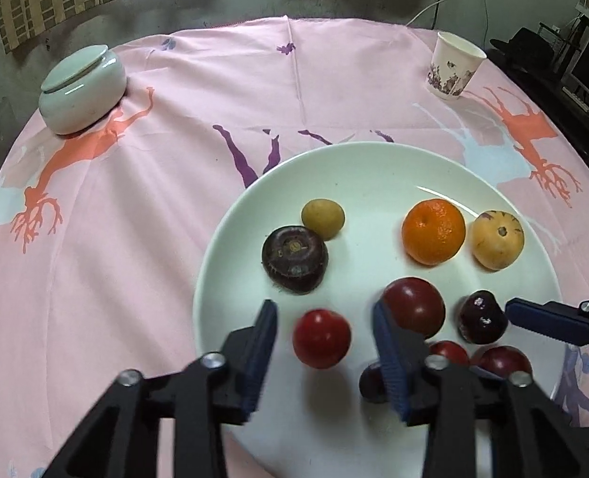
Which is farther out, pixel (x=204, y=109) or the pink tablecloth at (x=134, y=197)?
pixel (x=204, y=109)
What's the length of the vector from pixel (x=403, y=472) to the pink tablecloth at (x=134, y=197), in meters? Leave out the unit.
0.283
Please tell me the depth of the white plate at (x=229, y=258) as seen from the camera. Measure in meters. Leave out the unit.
0.171
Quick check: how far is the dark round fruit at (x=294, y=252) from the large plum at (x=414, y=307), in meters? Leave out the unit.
0.076
